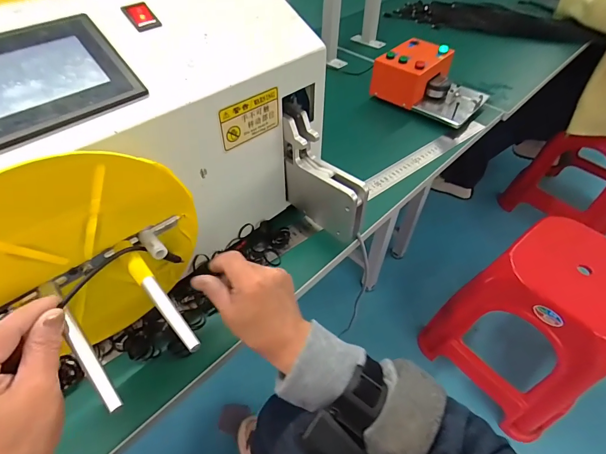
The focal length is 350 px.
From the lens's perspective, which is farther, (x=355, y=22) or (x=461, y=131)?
(x=355, y=22)

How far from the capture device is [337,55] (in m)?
0.953

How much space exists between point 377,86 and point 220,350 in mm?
628

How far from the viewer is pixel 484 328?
116.2 centimetres

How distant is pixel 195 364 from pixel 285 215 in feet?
0.781

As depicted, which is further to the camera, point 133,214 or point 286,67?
point 286,67

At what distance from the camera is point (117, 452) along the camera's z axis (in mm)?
325

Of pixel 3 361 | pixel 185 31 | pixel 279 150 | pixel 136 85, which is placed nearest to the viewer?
pixel 3 361

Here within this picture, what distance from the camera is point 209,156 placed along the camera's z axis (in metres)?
0.370

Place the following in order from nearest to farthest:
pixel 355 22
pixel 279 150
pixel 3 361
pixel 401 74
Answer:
pixel 3 361 → pixel 279 150 → pixel 401 74 → pixel 355 22

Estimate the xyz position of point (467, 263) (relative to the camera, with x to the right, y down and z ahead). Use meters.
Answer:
(0.611, 0.135, 1.290)

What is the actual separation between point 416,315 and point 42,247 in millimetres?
1375

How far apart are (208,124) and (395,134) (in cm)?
54.4

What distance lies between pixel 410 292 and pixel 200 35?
1285 mm

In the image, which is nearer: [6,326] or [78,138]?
[6,326]

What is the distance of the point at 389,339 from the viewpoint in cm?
144.3

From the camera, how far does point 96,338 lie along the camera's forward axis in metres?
0.322

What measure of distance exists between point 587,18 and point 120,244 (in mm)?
1426

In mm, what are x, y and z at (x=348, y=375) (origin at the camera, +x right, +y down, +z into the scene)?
(40, 131, 305)

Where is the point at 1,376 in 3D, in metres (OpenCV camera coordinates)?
(-0.174, 0.086, 0.200)

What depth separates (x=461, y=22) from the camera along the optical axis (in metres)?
1.112

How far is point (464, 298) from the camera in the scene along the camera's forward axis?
101.3 cm

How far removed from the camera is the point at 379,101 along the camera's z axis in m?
0.793
